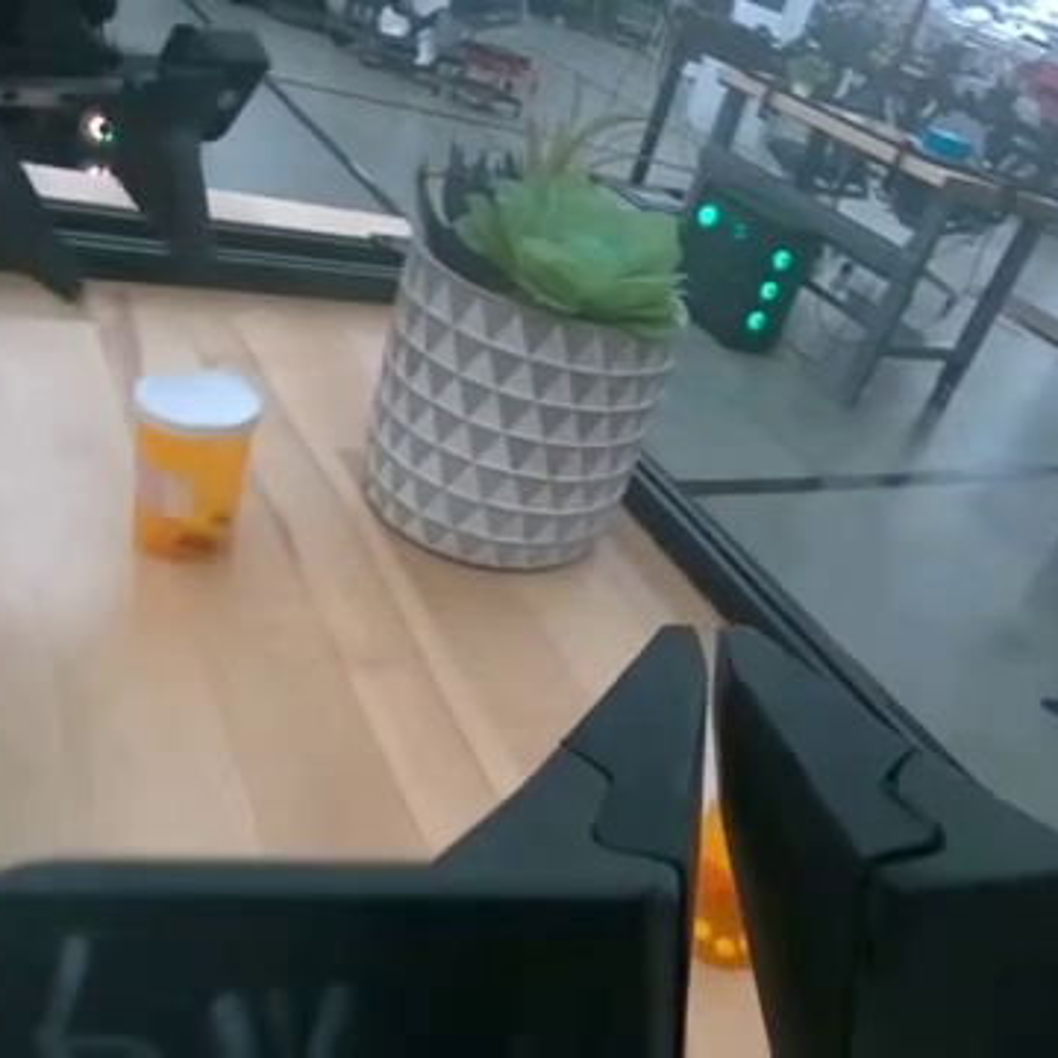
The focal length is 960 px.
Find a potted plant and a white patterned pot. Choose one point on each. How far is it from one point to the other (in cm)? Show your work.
Potted plant: at (536, 327), depth ≈ 38.8 cm
White patterned pot: at (515, 392), depth ≈ 40.0 cm
Difference across the image ≈ 2.6 cm
Depth difference = 40.0 - 38.8 = 1.2 cm
Distance = √(difference across the image² + depth difference²) = √(2.6² + 1.2²) = 2.9 cm
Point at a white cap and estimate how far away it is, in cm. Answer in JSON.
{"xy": [195, 401], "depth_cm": 36.3}
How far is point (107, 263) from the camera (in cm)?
56.6
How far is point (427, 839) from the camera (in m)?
0.312
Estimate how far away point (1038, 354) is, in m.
4.626
